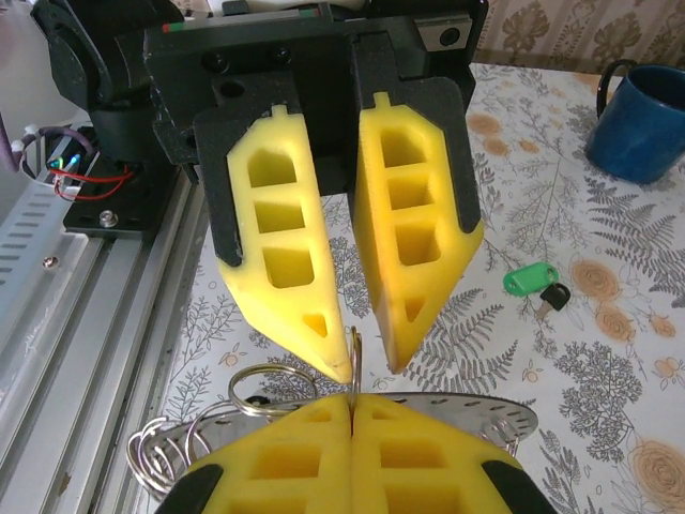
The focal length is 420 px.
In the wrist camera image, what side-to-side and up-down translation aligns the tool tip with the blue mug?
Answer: right: 27.9 cm / up: 0.2 cm
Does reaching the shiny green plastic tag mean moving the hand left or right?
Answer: right
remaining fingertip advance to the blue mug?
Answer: 33.2 cm
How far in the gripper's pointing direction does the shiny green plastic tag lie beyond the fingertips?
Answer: 22.3 cm
